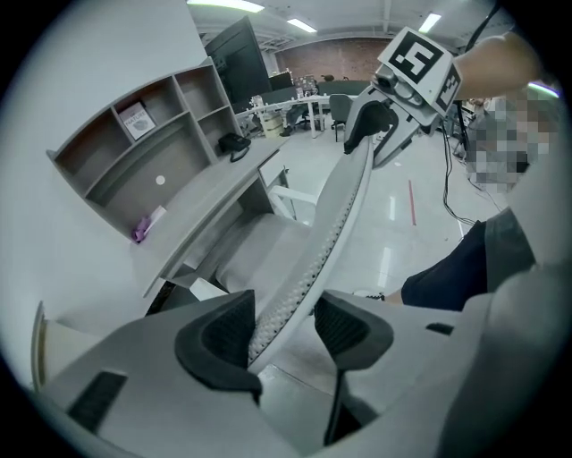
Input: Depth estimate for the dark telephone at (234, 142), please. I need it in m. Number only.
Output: 0.751
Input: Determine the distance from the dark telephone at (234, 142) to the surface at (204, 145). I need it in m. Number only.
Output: 0.192
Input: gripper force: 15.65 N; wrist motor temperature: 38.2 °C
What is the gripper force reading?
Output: 15.65 N
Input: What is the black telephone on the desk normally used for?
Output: It is used for making and receiving calls.
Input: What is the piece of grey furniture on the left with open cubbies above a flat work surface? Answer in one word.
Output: Desk
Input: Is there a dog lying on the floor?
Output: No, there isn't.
